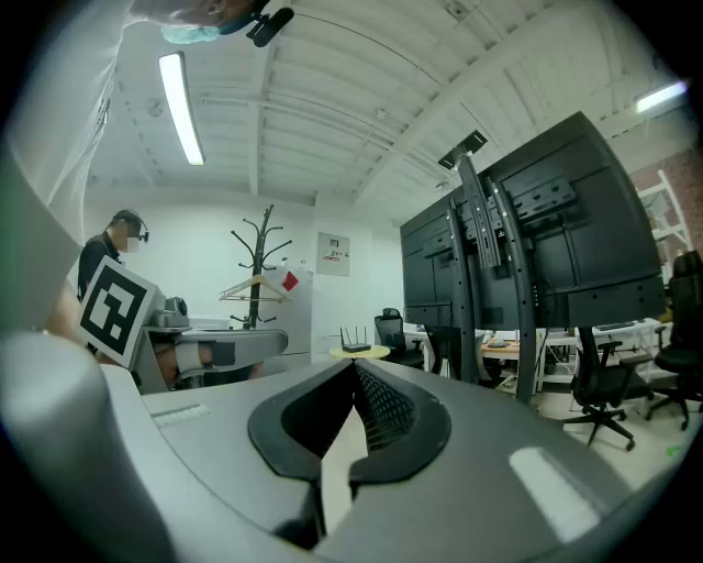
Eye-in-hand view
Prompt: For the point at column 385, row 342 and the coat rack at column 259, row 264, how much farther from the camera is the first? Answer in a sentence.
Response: I'd say 4.4 ft.

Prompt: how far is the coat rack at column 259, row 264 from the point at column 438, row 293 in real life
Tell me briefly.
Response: Best guess: 3.3 ft.

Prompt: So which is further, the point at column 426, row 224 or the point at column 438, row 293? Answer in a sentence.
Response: The point at column 426, row 224 sits farther back.

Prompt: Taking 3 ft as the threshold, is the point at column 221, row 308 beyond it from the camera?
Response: Yes.

